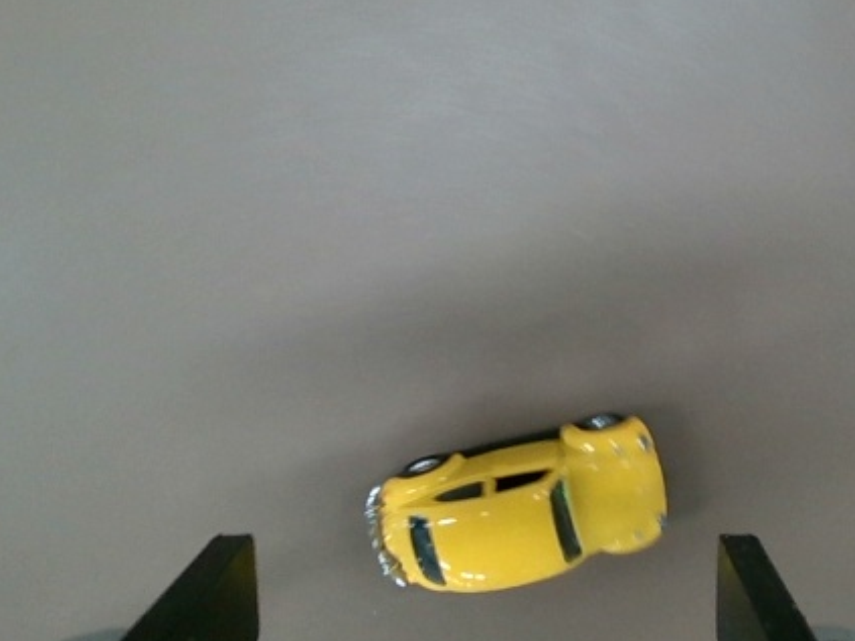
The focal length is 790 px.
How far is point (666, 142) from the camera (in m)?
0.28
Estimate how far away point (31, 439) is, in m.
0.30
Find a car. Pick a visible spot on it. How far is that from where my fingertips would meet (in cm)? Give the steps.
Where the fingertips would meet: at (488, 551), depth ≈ 16.4 cm
Car: at (502, 514), depth ≈ 26.4 cm
Ahead = object depth − fingertip depth = 26.4 − 16.4 = 10.0 cm
Right of the fingertips ≈ -0.2 cm
Down from the fingertips ≈ 2.5 cm
Distance = √(ahead² + right² + down²) = √(10.0² + (-0.2)² + 2.5²) = 10.3 cm
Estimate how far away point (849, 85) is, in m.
0.28
